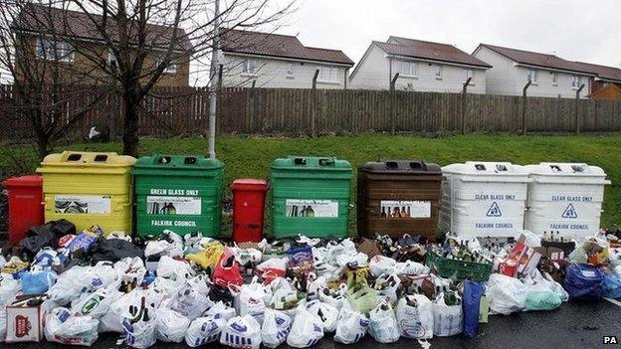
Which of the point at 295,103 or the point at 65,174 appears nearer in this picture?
the point at 65,174

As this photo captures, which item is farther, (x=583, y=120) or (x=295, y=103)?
(x=583, y=120)

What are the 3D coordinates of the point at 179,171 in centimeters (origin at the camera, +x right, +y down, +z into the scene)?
(-160, -4, 573)

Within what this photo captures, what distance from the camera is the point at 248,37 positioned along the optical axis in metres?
7.22

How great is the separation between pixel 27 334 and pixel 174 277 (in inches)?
47.0

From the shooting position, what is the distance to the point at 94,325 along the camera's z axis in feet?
11.8

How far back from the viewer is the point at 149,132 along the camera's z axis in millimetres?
12523

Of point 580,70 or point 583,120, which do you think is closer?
point 583,120

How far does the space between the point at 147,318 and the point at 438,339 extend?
2.31m

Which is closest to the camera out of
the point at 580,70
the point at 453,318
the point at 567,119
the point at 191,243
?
the point at 453,318

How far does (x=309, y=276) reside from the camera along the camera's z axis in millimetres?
4484

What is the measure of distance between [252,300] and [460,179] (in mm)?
3514

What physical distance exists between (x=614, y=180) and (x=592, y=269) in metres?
7.11

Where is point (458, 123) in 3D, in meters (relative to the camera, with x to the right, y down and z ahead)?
(4.86, -1.67, 15.42)

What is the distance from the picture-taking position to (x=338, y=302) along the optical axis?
3.97 meters

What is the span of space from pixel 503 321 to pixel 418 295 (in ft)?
3.00

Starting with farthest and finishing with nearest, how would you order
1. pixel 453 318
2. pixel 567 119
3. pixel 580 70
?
pixel 580 70
pixel 567 119
pixel 453 318

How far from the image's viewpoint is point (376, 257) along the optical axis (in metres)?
4.97

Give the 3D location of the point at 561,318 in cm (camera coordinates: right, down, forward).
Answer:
(231, 133, 431)

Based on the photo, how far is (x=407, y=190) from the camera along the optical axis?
598 cm

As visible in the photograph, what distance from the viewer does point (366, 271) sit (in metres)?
4.57

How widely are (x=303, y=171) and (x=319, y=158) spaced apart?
34 cm

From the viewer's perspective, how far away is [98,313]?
12.2 feet
